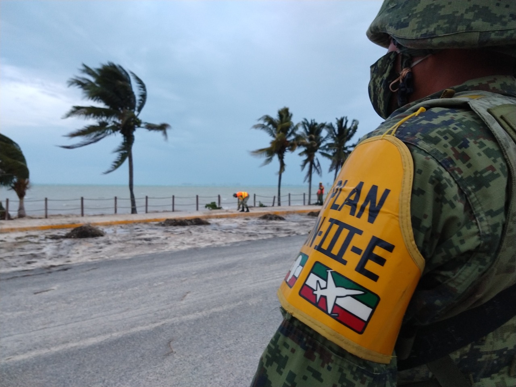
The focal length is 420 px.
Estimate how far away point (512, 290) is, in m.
0.574
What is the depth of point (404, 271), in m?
0.501
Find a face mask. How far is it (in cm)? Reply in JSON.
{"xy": [382, 84], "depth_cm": 74.0}
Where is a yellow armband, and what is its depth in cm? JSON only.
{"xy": [359, 254], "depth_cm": 51.0}
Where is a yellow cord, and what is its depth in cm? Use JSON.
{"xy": [401, 121], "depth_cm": 56.5}
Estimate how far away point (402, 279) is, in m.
0.504
